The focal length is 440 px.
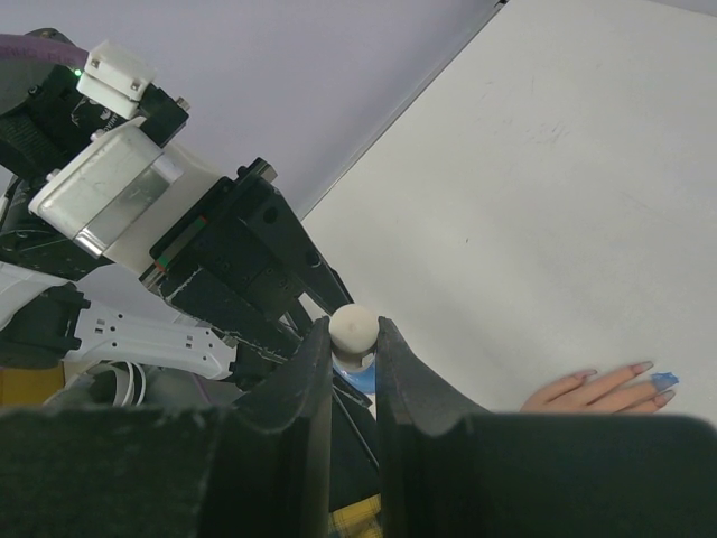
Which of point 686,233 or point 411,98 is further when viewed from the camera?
point 411,98

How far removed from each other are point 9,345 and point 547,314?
58.8 cm

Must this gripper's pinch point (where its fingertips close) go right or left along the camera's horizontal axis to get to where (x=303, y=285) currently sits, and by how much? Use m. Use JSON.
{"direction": "left", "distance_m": 0.027}

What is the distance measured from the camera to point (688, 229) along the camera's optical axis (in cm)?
49.5

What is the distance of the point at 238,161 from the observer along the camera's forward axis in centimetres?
79.3

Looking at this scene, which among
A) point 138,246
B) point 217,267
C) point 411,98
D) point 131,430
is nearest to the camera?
point 131,430

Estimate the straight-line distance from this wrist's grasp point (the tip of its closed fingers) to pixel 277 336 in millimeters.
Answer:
80

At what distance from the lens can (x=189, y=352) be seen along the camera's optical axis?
55.4 centimetres

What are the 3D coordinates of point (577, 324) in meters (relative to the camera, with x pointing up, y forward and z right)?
(-0.060, 0.523, 0.262)

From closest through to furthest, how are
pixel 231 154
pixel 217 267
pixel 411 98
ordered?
1. pixel 217 267
2. pixel 231 154
3. pixel 411 98

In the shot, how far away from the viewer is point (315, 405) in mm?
78

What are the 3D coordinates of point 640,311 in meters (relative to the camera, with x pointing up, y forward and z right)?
(-0.041, 0.492, 0.318)

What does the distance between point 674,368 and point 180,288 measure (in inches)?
19.70

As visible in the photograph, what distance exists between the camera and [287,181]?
87.4cm

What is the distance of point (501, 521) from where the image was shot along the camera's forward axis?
0.029 metres

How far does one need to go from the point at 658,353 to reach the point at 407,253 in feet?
1.161

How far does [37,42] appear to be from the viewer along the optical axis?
0.190 meters

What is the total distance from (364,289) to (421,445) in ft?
2.192

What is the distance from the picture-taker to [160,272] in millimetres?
194

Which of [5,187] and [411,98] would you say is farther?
[411,98]

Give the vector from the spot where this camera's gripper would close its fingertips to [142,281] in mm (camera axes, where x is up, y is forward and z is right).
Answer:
(14, 45, -96)

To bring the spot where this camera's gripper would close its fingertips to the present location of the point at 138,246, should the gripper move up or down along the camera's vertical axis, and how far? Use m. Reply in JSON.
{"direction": "up", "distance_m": 0.030}

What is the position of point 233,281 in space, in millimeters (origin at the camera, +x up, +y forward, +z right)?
(-4, 218, -63)

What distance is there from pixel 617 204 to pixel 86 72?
1.900 ft

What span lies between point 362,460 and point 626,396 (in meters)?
0.339

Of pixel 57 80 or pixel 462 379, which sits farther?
pixel 462 379

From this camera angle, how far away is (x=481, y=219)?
2.109 feet
